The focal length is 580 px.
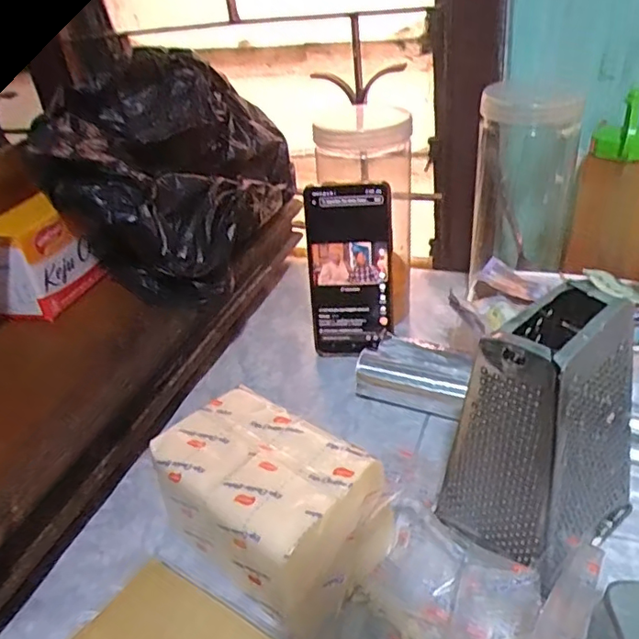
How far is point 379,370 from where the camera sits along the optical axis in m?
0.493

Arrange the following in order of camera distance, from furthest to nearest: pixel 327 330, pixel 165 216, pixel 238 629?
pixel 327 330, pixel 165 216, pixel 238 629

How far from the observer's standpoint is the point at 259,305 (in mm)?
660

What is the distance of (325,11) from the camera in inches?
25.31

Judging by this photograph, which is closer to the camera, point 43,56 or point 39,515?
point 39,515

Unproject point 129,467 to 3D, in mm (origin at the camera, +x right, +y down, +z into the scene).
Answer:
(-153, 120, 469)

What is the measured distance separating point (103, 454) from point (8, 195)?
10.27 inches

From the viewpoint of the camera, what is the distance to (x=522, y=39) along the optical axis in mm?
545

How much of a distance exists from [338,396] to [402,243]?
0.165 meters

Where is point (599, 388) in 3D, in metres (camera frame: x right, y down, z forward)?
(0.152, 0.038, 0.315)

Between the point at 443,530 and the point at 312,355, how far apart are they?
0.234m

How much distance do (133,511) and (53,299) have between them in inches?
8.49

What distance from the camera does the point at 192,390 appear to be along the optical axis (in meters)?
0.542

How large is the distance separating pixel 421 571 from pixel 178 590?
15.4 centimetres

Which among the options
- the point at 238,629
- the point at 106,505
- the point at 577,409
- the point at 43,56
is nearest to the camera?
the point at 577,409

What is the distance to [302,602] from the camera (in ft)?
1.034

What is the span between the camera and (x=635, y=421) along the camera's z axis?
16.40 inches

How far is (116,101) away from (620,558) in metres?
0.553

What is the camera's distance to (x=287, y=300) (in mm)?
684

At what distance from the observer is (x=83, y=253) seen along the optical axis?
21.69 inches

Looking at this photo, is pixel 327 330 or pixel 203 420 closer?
pixel 203 420

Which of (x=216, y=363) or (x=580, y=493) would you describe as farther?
(x=216, y=363)

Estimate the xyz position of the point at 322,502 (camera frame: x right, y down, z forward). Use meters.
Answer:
(0.002, 0.105, 0.333)
